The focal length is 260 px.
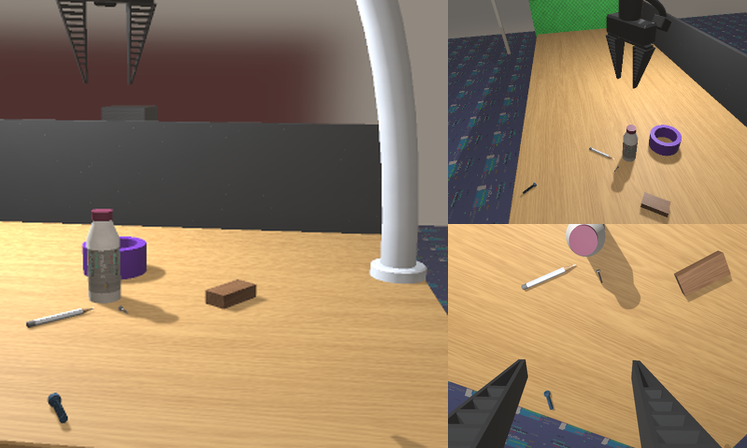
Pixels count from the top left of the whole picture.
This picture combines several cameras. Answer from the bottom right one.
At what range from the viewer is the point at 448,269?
42.0 centimetres

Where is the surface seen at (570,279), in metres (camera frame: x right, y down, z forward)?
(-0.044, -0.093, 0.423)

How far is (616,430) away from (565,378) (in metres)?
0.175

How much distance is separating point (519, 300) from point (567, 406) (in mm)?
243

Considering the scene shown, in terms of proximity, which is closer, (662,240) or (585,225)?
(585,225)

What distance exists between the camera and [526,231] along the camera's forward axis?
392mm

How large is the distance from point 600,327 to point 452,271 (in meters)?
0.258

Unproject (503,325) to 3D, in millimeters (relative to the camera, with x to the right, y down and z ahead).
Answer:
(-168, -18, 464)

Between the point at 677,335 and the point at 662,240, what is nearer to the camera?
the point at 662,240

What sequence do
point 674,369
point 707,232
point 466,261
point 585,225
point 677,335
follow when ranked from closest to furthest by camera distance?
point 585,225 → point 707,232 → point 466,261 → point 677,335 → point 674,369

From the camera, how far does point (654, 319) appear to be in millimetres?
452

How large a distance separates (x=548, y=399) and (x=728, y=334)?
0.361 meters

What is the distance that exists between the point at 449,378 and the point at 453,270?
0.223 m

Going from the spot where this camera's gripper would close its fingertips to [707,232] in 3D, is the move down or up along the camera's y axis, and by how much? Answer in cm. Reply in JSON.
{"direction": "up", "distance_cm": 17.1}

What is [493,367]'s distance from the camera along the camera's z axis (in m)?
0.505

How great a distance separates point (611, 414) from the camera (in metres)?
0.553

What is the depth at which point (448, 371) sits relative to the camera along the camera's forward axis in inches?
20.13

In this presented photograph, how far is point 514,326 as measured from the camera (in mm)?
464

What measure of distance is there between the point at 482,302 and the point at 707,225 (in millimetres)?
375

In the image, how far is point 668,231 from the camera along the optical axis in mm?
388

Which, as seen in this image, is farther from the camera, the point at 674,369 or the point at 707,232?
the point at 674,369

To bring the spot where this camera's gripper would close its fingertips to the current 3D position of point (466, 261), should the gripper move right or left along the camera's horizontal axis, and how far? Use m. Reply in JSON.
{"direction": "left", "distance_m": 0.199}

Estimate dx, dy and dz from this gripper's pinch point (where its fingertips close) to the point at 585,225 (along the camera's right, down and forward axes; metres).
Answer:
(-0.003, -0.128, 0.131)

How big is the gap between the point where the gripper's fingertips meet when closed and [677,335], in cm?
36.6

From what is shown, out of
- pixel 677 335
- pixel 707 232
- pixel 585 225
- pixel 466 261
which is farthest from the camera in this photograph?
pixel 677 335

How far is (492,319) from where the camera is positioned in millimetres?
458

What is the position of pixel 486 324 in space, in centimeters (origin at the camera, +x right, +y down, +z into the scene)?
(-19.7, -2.0, 46.3)
